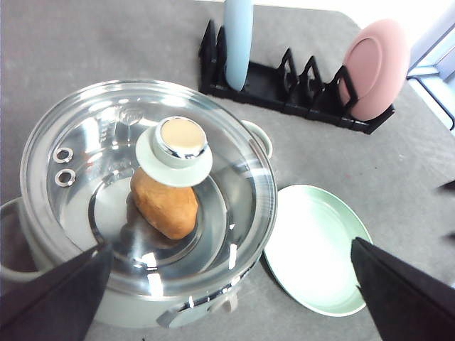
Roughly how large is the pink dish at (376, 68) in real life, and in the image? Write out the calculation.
True size: about 17.6 cm
Opposite edges: (372, 23), (383, 112)
Size in pixels = sqrt((383 - 372)^2 + (112 - 23)^2) = 90 px
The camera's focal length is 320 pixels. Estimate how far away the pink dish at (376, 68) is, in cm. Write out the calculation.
Depth = focal length * true size / size in pixels = 320 * 17.6 / 90 = 62.6 cm
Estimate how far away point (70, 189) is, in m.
0.351
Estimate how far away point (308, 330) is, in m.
0.438
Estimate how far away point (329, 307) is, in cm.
46.2
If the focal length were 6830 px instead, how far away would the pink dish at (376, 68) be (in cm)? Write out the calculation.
Depth = focal length * true size / size in pixels = 6830 * 17.6 / 90 = 1335.6 cm
